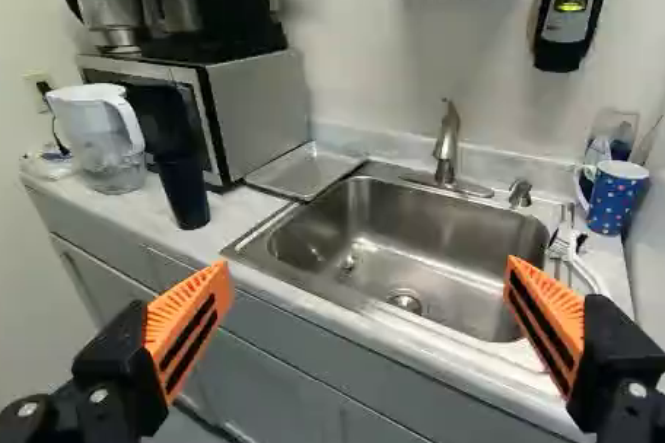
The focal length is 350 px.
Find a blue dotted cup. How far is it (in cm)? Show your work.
Location: (621, 181)
Endpoints: (611, 161), (611, 235)
Span in the image = 235 − 161 = 74 px
Real span ≈ 15.3 cm
Depth = focal length × real span / span in the image = 350 × 15.3 / 74 = 72.4 cm
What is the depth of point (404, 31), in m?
0.896
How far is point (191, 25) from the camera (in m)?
0.854
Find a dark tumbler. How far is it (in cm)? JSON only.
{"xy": [178, 169], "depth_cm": 67.9}
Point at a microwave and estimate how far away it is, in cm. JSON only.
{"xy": [239, 111], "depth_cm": 86.5}
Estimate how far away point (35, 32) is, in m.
0.926
